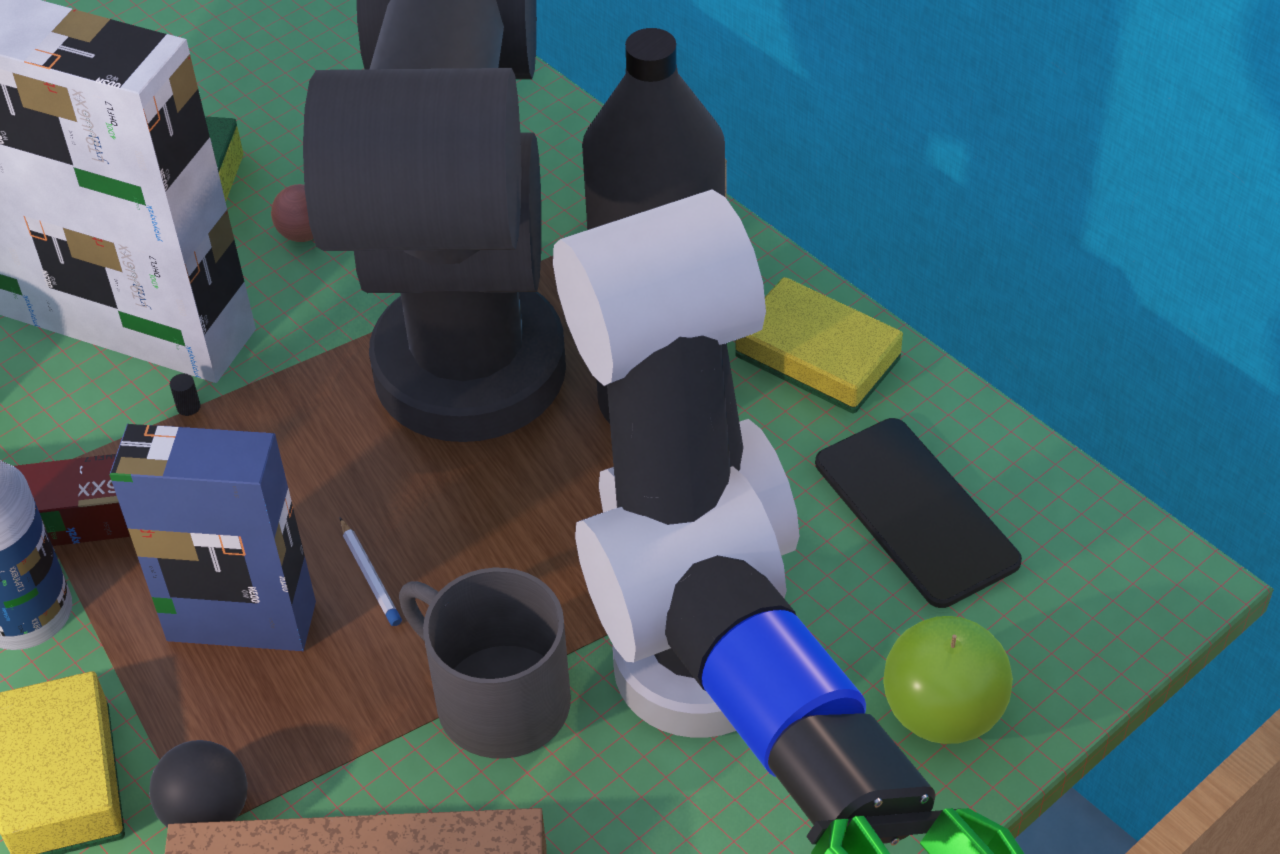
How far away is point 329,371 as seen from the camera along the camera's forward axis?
1.494 metres

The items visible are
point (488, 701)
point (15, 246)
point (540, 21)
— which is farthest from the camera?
point (540, 21)

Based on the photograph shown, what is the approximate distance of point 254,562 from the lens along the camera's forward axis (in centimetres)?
127.0

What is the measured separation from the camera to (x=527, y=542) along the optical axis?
1391 mm

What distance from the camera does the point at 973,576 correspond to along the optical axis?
1.355 m

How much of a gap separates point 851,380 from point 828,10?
41.8 cm

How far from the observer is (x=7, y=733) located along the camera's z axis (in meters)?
1.262

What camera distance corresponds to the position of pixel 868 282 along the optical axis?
6.211 ft

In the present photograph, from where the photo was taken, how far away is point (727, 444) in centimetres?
113.0

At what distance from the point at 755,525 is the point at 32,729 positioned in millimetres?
470

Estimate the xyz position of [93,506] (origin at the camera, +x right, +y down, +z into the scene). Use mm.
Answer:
(-356, 52, 1373)

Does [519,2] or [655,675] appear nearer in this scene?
[655,675]

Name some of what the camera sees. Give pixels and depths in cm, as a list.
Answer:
- sponge (822, 345): 146.2 cm
- box (215, 535): 125.3 cm

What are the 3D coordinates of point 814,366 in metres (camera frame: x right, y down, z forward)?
(0.120, -0.042, 1.450)

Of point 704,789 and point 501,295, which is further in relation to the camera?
point 501,295

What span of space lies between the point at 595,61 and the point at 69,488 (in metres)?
0.846

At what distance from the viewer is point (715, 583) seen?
42.86 inches

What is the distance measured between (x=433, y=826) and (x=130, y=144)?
471mm
